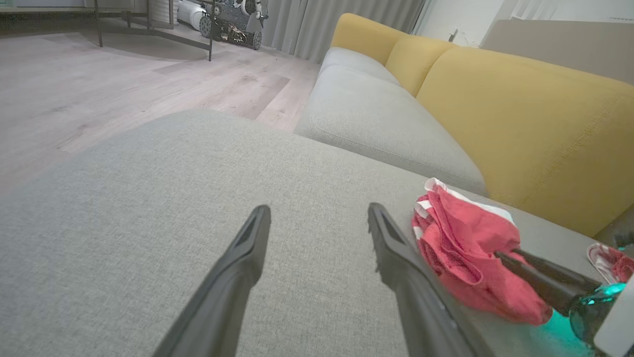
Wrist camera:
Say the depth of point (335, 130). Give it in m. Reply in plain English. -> The z-distance from the camera to point (335, 130) is 0.64 metres.
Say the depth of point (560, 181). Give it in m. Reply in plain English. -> The z-distance from the camera to point (560, 181) is 0.59 metres.
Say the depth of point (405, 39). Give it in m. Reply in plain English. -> The z-distance from the camera to point (405, 39) is 2.28 metres.
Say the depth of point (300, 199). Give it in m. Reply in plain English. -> The z-distance from the camera to point (300, 199) is 0.30 metres.
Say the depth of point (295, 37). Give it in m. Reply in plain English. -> The z-distance from the camera to point (295, 37) is 3.43 metres.
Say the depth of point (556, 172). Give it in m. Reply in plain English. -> The z-distance from the camera to point (556, 172) is 0.58 metres.
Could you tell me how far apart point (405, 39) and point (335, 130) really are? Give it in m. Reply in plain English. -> The direct distance between point (405, 39) and point (335, 130) works out to 2.13 metres.
